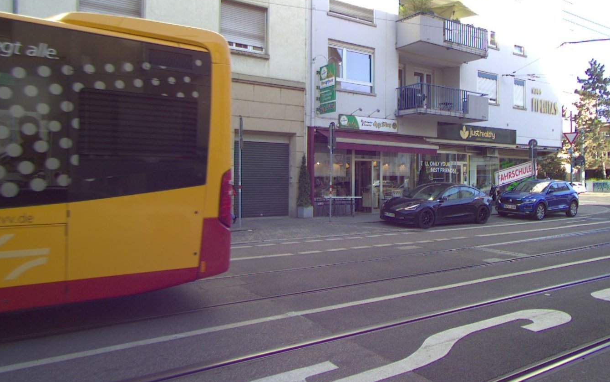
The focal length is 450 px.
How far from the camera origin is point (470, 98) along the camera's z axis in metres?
19.3

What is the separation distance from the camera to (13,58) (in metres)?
3.88

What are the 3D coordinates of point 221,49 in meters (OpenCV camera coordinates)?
(-0.94, -1.55, 5.07)

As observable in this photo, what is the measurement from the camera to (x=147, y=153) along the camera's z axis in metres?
4.58

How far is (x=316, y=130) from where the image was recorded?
1695cm

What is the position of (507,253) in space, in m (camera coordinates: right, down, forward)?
(3.87, 1.15, 8.48)

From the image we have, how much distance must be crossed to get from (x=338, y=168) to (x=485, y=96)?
7669mm

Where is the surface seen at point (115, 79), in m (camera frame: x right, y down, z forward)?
(-1.87, -1.06, 4.46)

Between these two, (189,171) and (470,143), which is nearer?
(189,171)

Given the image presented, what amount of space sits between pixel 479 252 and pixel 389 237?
117 inches

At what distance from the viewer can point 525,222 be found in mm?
14976

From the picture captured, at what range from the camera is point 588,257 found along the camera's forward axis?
7.96 metres

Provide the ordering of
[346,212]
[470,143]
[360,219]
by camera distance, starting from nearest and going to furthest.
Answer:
[360,219] → [346,212] → [470,143]

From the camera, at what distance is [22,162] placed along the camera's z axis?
406 centimetres

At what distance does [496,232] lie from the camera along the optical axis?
11731 mm

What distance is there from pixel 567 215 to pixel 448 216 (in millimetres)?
5691

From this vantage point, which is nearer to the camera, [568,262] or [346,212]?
[568,262]

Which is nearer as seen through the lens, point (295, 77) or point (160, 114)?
point (160, 114)

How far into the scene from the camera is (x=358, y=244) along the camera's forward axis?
32.4 ft

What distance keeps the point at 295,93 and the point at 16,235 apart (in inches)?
514

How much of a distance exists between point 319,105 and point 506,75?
39.8 feet

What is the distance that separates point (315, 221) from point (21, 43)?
11.0 metres

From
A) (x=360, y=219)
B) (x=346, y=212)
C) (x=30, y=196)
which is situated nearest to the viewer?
(x=30, y=196)
